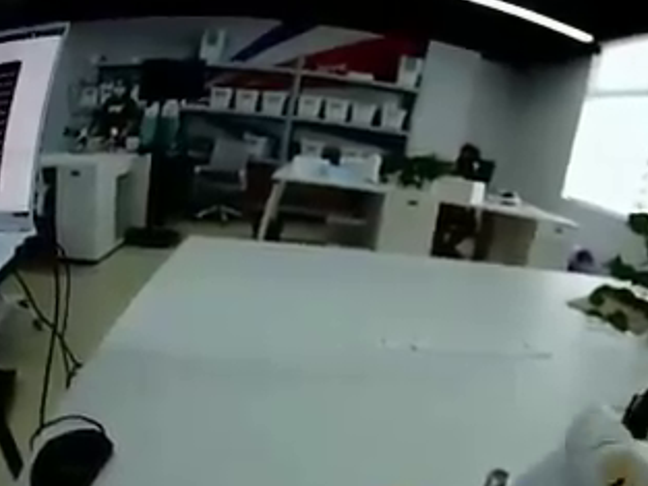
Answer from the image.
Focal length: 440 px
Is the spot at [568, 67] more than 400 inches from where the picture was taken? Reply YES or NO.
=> NO
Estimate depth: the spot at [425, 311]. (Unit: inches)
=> 33.1
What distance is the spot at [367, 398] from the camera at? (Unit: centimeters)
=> 52.0
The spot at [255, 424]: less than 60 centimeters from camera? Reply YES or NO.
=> YES
